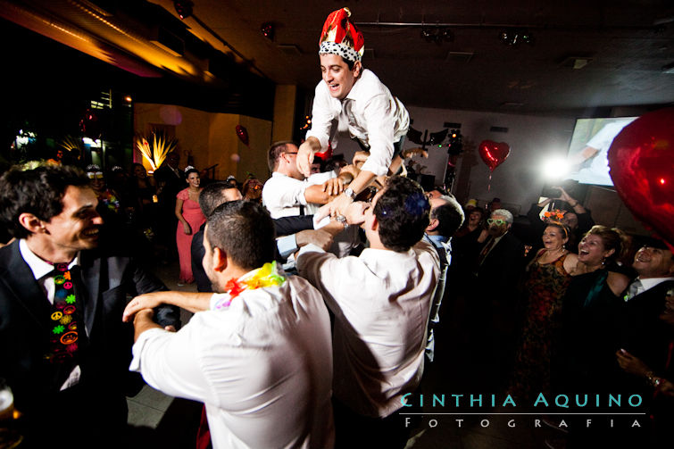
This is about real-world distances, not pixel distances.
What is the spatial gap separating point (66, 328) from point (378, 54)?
255 inches

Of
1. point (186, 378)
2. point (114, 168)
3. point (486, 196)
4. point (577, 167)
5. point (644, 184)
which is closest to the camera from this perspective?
point (186, 378)

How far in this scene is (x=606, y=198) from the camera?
8398mm

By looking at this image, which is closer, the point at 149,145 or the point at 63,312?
the point at 63,312

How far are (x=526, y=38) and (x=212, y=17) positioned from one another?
529 centimetres

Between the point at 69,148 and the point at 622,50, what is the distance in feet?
44.3

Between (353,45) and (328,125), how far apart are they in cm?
52

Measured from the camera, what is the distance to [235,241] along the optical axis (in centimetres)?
113

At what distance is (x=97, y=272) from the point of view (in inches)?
55.2

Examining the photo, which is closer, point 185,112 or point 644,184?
point 644,184

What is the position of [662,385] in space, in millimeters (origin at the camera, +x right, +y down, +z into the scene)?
(1869, 922, 1626)

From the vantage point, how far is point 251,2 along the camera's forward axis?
4418mm

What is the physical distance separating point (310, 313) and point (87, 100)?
37.1 feet

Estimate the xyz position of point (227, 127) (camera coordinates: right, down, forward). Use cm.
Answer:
(-363, -322, 938)

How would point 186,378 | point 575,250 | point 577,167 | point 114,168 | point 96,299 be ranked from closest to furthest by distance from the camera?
1. point 186,378
2. point 96,299
3. point 575,250
4. point 114,168
5. point 577,167

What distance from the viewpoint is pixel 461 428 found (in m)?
2.61

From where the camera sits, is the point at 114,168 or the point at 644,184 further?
the point at 114,168

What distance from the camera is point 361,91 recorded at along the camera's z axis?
1.70 metres

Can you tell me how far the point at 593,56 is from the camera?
5109 millimetres

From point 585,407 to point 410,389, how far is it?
1.83 meters

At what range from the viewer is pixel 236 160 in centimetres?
947

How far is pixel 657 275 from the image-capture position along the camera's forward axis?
2.02m

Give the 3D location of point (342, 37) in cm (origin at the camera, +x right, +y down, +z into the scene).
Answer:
(3, -104, 157)
